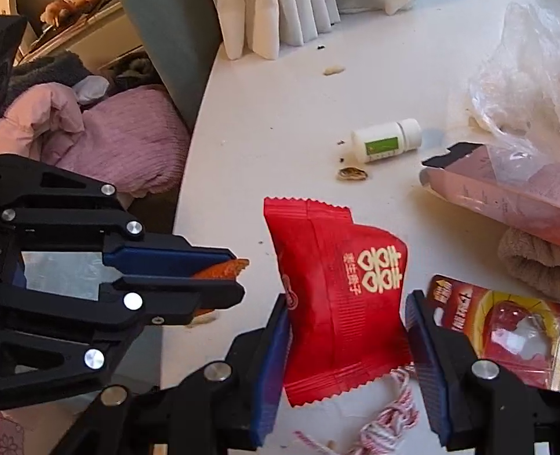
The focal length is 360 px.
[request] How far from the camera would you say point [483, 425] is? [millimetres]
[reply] 57 mm.
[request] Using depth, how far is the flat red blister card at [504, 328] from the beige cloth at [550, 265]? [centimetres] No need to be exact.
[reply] Around 6 cm, point to point.
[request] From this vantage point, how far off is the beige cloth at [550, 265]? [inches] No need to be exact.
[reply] I'd estimate 7 in.
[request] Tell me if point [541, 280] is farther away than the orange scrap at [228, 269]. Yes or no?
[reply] Yes
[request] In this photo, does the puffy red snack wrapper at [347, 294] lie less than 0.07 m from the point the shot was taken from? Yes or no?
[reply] No
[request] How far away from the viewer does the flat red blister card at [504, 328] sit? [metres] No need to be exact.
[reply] Roughly 0.20 m.
